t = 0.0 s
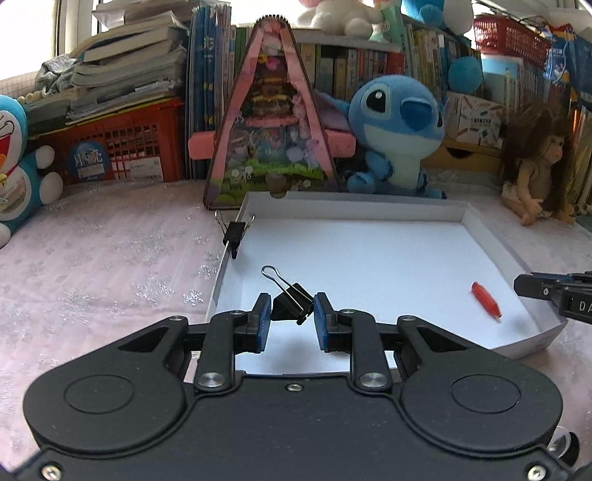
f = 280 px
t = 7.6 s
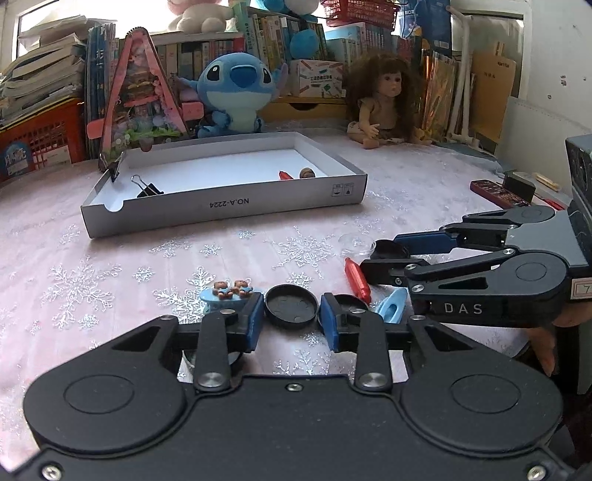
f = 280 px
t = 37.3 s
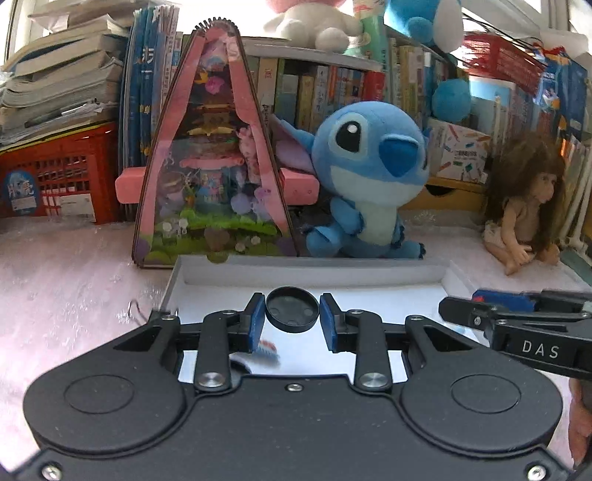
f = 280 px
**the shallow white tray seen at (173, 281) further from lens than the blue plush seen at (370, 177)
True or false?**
false

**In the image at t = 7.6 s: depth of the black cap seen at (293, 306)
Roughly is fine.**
Its depth is about 166 mm.

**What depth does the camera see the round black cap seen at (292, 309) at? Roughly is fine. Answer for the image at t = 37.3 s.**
Close to 164 mm.

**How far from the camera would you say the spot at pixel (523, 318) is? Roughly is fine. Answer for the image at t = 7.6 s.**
Roughly 90 mm.

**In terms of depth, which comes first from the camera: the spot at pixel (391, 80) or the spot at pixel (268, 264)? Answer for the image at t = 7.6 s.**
The spot at pixel (268, 264) is closer to the camera.

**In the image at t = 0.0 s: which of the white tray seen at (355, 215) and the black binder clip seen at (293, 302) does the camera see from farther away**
I'd go with the white tray.

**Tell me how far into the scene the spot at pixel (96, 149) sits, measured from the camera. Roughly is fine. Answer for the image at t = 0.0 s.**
Estimated at 377 mm.

